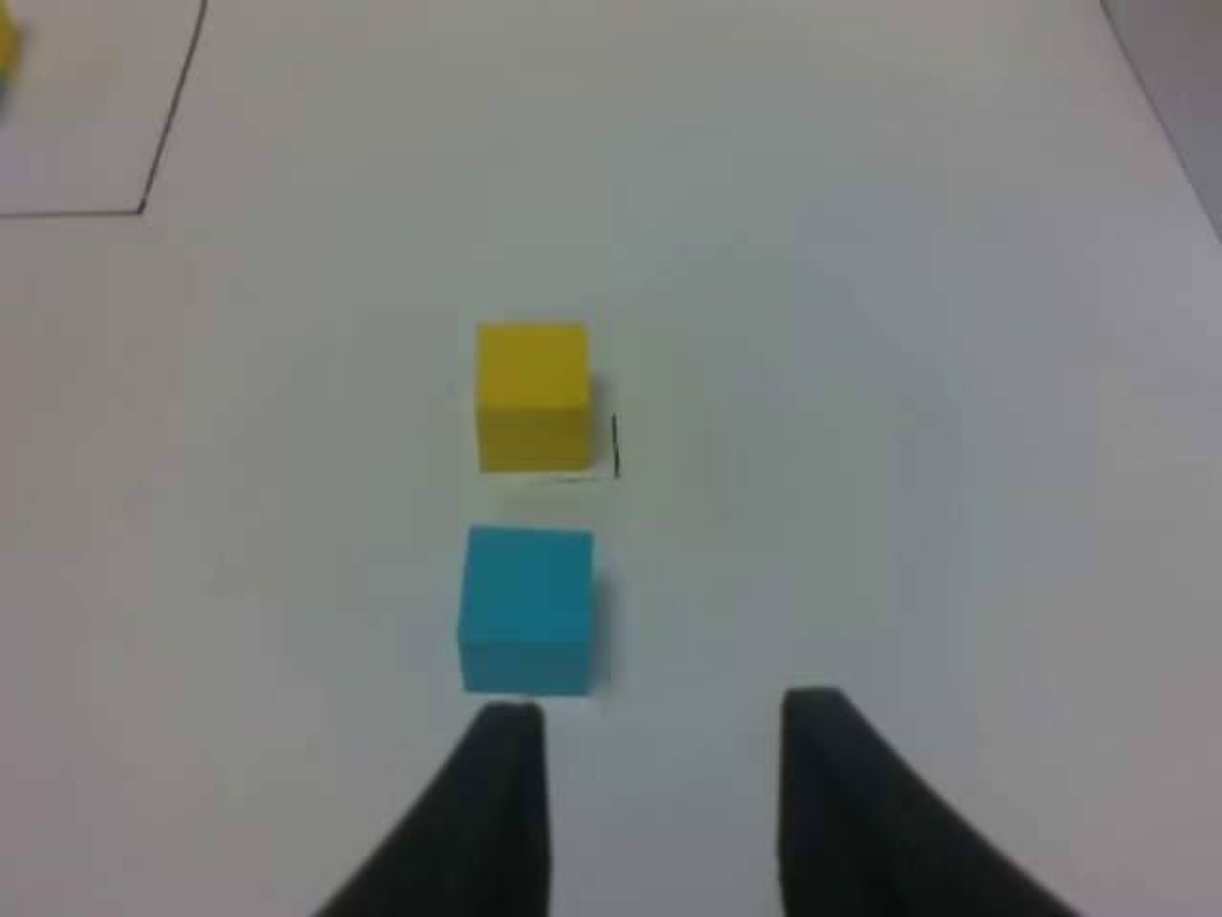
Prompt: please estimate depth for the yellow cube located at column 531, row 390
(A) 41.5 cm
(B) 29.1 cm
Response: A

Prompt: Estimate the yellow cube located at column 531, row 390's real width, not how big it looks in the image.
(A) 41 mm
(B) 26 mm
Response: A

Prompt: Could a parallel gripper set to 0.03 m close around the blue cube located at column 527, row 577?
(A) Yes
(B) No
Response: B

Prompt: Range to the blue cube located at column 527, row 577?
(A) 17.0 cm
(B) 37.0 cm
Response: B

